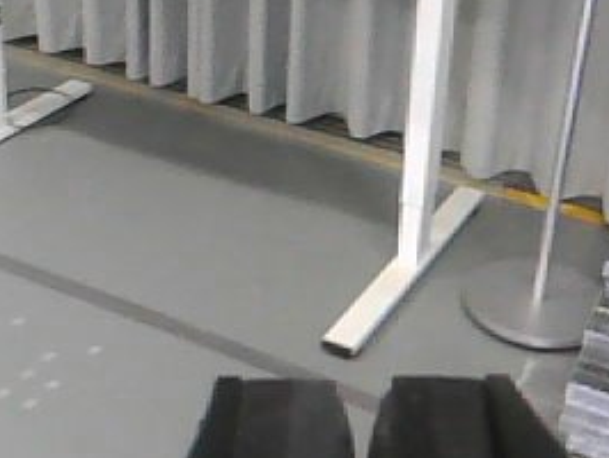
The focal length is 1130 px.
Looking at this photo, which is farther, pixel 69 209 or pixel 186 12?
pixel 186 12

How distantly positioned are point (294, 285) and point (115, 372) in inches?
15.49

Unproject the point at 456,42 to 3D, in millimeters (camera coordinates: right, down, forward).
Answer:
(328, -403, 2403)

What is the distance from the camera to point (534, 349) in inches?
77.51

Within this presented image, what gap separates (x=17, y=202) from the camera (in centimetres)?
233.2

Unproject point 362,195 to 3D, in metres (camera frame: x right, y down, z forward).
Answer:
(0.125, -0.071, 2.405)

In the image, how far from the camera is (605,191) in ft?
7.694

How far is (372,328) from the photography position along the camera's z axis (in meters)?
1.969

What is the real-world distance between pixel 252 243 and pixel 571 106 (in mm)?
700

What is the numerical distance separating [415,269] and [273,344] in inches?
13.20

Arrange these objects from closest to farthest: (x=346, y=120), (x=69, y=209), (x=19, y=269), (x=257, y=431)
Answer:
1. (x=257, y=431)
2. (x=19, y=269)
3. (x=69, y=209)
4. (x=346, y=120)

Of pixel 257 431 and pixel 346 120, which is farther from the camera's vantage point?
pixel 346 120

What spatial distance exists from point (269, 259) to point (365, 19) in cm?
60.9

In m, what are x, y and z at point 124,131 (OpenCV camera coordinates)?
(-0.413, -0.226, 2.621)

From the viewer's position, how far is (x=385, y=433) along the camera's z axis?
107 mm

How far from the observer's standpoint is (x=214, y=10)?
2.611 meters

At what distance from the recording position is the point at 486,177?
2484mm

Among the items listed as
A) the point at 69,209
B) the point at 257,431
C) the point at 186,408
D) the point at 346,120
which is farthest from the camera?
the point at 346,120

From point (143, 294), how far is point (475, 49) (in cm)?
87.8

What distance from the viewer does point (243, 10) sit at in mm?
2611

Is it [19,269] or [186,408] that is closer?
[186,408]

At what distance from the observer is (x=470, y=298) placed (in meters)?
2.074

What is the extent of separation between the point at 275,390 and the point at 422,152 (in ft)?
6.286
